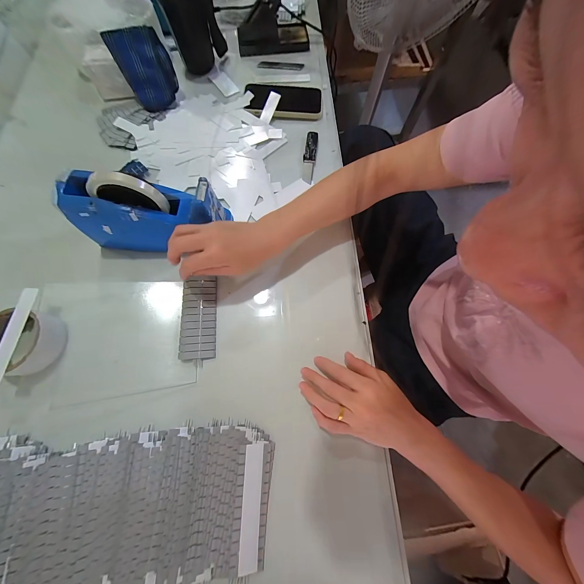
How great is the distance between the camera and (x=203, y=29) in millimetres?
502

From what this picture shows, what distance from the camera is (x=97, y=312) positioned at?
37.4cm

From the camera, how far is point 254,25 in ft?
1.837

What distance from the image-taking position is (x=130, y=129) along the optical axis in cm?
47.8

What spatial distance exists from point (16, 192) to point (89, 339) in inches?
13.66

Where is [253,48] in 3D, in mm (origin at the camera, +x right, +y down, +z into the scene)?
(-89, -566, 573)

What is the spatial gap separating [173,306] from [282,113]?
0.434 meters

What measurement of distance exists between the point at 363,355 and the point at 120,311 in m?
0.368

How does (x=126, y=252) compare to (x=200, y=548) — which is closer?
(x=200, y=548)

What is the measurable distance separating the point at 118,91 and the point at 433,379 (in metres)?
0.809

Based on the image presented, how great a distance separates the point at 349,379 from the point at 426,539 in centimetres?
45.1

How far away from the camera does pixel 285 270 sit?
1.307 feet

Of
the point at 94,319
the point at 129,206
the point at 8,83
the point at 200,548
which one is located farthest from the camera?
the point at 8,83

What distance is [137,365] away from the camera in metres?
0.353

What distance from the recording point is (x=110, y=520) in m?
0.281

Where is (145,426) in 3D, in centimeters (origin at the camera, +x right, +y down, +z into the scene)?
(-19.0, 17.5, 32.0)

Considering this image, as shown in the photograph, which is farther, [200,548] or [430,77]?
[430,77]

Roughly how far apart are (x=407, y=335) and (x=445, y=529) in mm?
379

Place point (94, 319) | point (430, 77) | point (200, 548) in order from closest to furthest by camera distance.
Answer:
point (200, 548) < point (94, 319) < point (430, 77)

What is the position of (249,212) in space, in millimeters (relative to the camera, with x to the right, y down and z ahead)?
(-75, -138, 431)

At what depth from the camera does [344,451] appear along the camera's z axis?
0.320 meters

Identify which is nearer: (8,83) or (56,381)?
(56,381)

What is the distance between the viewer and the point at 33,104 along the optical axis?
48.7 centimetres
